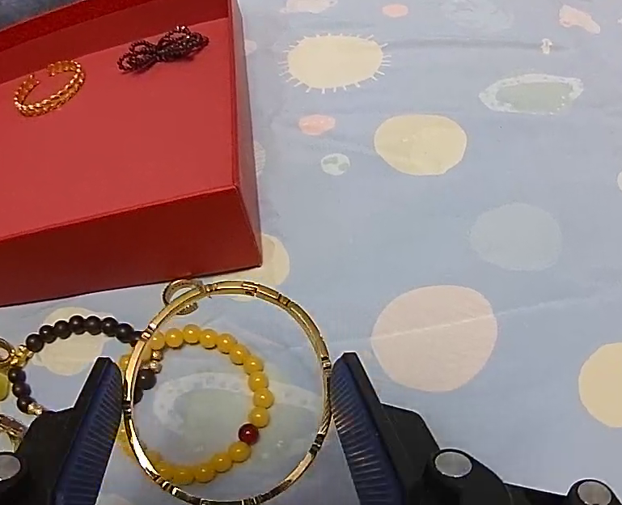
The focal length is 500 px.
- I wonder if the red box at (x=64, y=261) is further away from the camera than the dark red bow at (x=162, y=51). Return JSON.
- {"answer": false}
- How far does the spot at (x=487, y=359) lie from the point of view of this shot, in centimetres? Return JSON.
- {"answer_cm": 18.0}
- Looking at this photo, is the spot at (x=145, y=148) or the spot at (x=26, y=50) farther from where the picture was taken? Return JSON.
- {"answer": "spot at (x=26, y=50)"}
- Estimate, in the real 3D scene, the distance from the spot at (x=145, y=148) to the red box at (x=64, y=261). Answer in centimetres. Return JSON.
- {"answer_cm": 10.3}
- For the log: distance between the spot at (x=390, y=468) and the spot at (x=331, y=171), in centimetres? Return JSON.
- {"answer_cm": 18.3}
